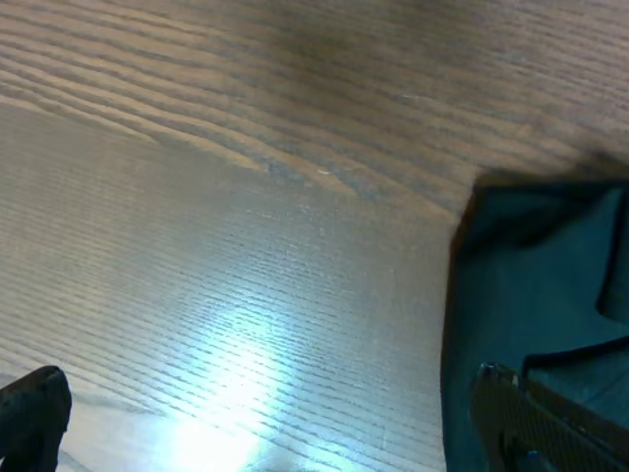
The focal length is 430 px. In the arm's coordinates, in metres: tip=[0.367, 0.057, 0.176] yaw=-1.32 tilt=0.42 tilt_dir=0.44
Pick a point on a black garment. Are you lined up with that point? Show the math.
Black garment: pixel (569, 294)
Spot straight below the gripper: (292, 274)
Gap right in the picture ~ 0.167 m
Gap up in the picture ~ -0.007 m
Picture right, in the arm's axes = (cos(yaw), sin(yaw)) = (cos(-1.32), sin(-1.32)) = (0.248, -0.969)
Picture up, in the arm's axes = (-sin(yaw), cos(yaw)) = (0.969, 0.248)
Move = gap right * picture right + gap up * picture up = 0.167 * (0.248, -0.969) + (-0.007) * (0.969, 0.248) = (0.035, -0.164) m
Target = tip + move = (0.367, 0.057) + (0.035, -0.164) = (0.402, -0.107) m
Length of the move = sqrt(0.035**2 + (-0.164)**2) = 0.168 m
Lined up (within 0.02 m)? 0.168 >= 0.02, so no
